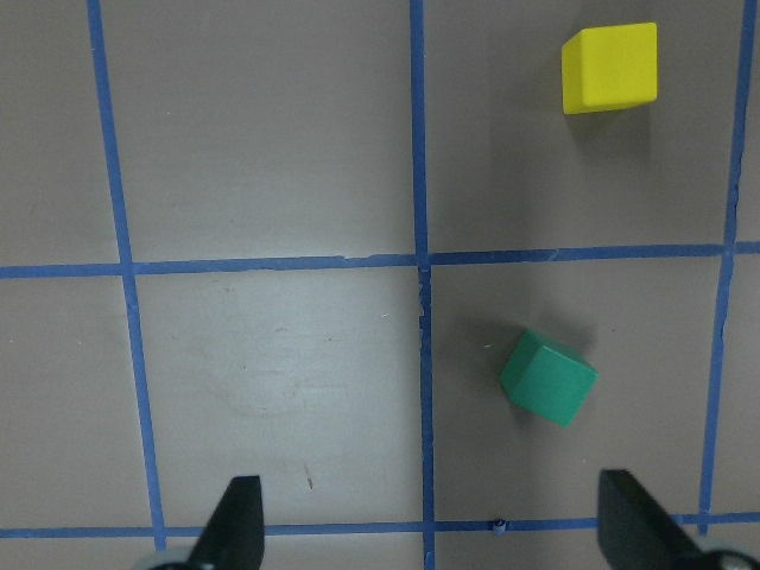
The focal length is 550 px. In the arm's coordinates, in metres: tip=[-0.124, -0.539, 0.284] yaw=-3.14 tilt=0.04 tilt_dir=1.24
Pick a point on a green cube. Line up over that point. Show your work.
Green cube: at (548, 379)
Going straight down, the gripper lands at: (405, 305)
Gap right in the image: about 0.103 m
Gap up in the image: about -0.049 m
Image right, in the arm's axes = (cos(yaw), sin(yaw)) = (cos(-3.14), sin(-3.14)) = (-1.000, -0.002)
Image up, in the arm's axes = (-sin(yaw), cos(yaw)) = (0.002, -1.000)
Move = gap right * image right + gap up * image up = 0.103 * (-1.000, -0.002) + (-0.049) * (0.002, -1.000) = (-0.103, 0.049) m
Target = tip + move = (-0.124, -0.539) + (-0.103, 0.049) = (-0.227, -0.490) m
Distance to move = sqrt((-0.103)^2 + 0.049^2) = 0.114 m
Already lined up (within 0.02 m)? 0.114 >= 0.02, so no
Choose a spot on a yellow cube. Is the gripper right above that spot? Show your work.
Yellow cube: at (610, 59)
Going straight down, the gripper lands at: (405, 305)
Gap right in the image: about 0.137 m
Gap up in the image: about 0.173 m
Image right, in the arm's axes = (cos(yaw), sin(yaw)) = (cos(-3.14), sin(-3.14)) = (-1.000, -0.002)
Image up, in the arm's axes = (-sin(yaw), cos(yaw)) = (0.002, -1.000)
Move = gap right * image right + gap up * image up = 0.137 * (-1.000, -0.002) + 0.173 * (0.002, -1.000) = (-0.137, -0.173) m
Target = tip + move = (-0.124, -0.539) + (-0.137, -0.173) = (-0.261, -0.712) m
Distance to move = sqrt((-0.137)^2 + (-0.173)^2) = 0.221 m
Lined up (within 0.02 m)? 0.221 >= 0.02, so no
